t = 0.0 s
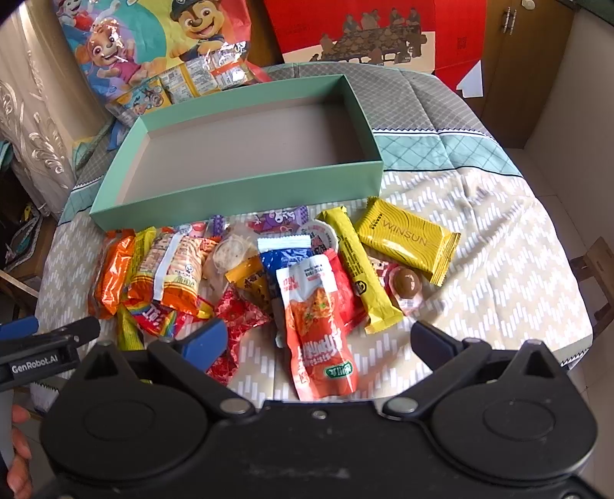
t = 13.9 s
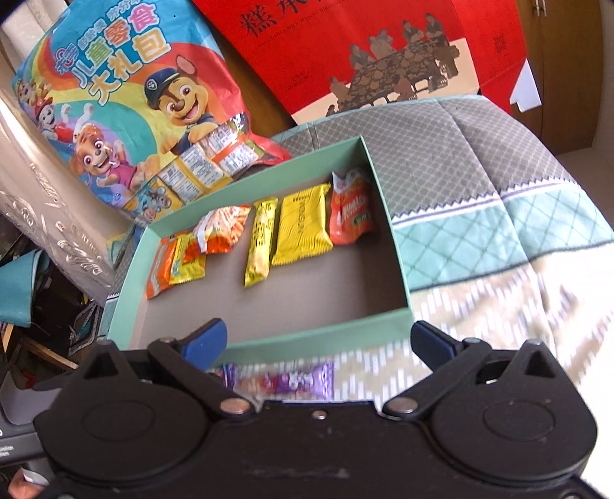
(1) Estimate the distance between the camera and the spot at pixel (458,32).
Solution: 12.8 in
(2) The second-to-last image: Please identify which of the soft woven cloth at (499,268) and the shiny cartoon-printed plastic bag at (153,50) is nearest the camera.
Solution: the soft woven cloth
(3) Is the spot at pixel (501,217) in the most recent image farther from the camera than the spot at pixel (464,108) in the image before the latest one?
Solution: nope
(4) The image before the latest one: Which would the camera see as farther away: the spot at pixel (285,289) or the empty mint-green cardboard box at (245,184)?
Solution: the empty mint-green cardboard box at (245,184)
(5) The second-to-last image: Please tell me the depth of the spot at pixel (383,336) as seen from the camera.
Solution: 9.0 in
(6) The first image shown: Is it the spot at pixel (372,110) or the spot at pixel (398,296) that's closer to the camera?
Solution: the spot at pixel (398,296)
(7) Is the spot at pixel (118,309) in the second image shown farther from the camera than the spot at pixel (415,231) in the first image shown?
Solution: yep
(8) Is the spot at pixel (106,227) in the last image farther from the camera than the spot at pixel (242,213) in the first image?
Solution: yep
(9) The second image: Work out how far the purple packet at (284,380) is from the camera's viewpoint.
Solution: 9.1 in
